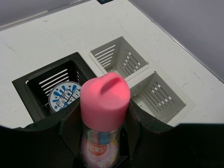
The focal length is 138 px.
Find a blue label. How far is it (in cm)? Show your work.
Location: (64, 99)
Edge pixels: (49, 105), (78, 83)
Apparent size = sqrt((78 - 49)^2 + (105 - 83)^2) = 36 px
True size: about 5.9 cm
Distance from the camera = focal length * true size / apparent size = 138 * 5.9 / 36 = 22.6 cm
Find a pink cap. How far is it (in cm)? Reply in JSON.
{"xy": [105, 101], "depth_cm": 11.1}
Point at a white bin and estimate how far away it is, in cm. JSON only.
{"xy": [119, 56], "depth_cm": 30.8}
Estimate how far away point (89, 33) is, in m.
0.427
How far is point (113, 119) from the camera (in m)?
0.115
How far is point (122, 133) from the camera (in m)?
0.200
